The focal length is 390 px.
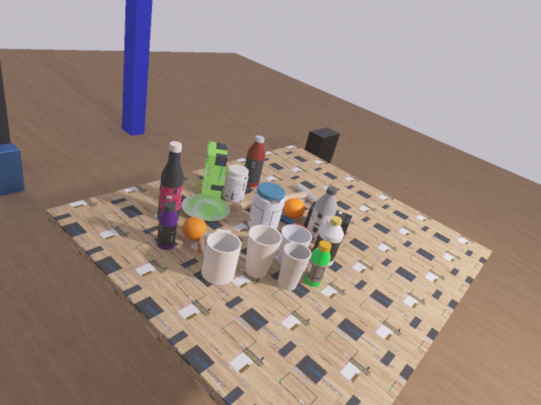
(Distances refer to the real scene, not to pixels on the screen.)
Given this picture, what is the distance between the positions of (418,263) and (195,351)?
748 millimetres

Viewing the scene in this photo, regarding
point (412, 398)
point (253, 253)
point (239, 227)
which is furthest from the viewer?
point (412, 398)

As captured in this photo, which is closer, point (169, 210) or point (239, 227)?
point (169, 210)

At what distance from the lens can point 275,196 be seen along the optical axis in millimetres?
1068

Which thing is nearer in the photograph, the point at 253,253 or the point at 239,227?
the point at 253,253

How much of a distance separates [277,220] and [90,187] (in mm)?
1752

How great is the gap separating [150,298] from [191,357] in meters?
0.173

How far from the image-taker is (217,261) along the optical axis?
0.893 meters

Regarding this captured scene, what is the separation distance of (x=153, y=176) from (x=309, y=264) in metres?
1.992

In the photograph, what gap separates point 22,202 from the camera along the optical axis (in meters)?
2.173

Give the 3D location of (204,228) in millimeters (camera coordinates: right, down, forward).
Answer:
(-174, 69, 1034)

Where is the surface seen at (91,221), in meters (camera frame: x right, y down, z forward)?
(-0.470, 0.050, 1.023)

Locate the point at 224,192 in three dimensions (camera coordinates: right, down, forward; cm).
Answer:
(-14.8, -3.1, 125.0)

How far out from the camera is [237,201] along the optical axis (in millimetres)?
1252

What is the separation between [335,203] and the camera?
1106mm

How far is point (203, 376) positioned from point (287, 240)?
0.389 metres

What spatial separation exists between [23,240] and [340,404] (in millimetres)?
1820

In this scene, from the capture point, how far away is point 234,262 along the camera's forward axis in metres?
0.916

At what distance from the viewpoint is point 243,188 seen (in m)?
1.236

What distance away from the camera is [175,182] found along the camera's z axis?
3.357 ft

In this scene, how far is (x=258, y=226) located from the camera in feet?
3.191

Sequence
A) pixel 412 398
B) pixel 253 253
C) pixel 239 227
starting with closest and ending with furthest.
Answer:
pixel 253 253 < pixel 239 227 < pixel 412 398
